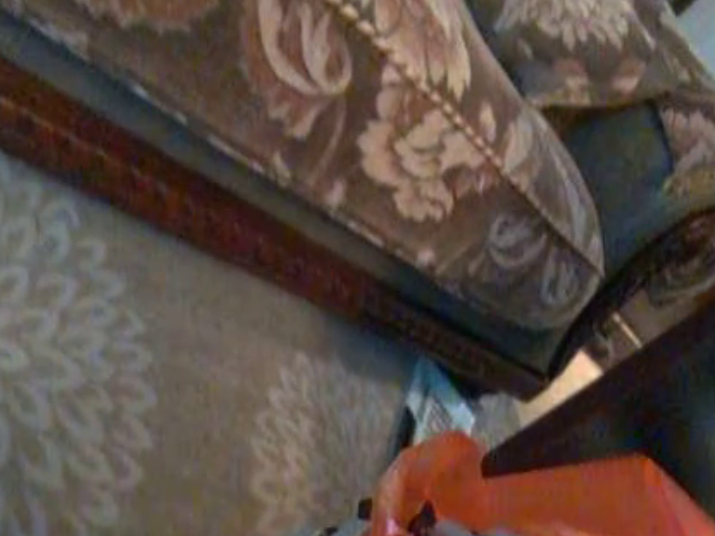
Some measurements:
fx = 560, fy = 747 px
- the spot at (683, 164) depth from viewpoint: 108.1 cm
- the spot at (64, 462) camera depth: 64.4 cm
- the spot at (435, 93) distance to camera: 69.6 cm
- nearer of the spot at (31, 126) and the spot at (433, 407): the spot at (31, 126)
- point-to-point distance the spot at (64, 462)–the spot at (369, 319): 57.0 cm
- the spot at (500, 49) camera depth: 112.7 cm
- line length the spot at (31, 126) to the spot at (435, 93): 47.5 cm
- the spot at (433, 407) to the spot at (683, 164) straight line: 63.4 cm
